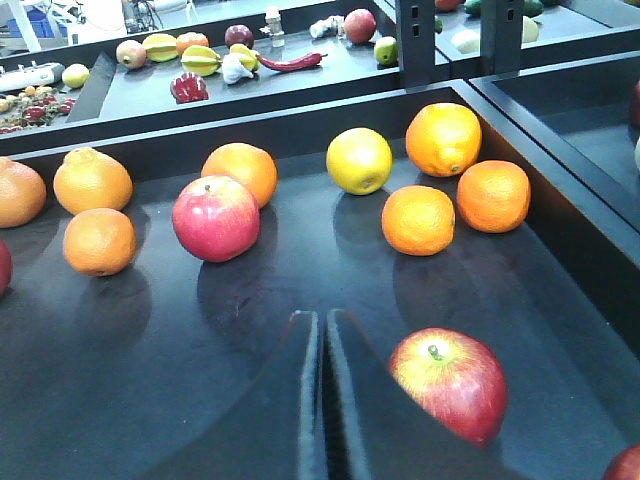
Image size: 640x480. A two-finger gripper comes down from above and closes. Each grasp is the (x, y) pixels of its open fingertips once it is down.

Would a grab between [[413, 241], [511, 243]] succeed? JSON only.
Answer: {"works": false, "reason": "finger_hits_object"}

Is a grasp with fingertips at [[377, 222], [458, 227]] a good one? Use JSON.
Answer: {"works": true}

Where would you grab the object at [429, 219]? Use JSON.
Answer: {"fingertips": [[374, 221], [463, 224]]}

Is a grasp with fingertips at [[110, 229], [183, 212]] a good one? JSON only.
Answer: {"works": false, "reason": "finger_hits_object"}

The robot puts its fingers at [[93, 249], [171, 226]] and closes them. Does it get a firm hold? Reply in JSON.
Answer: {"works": false, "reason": "finger_hits_object"}

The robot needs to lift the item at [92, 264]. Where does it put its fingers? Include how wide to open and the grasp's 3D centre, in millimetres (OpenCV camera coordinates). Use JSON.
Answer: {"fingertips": [[59, 257], [137, 222]], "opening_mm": 89, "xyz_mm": [-247, 16, 564]}

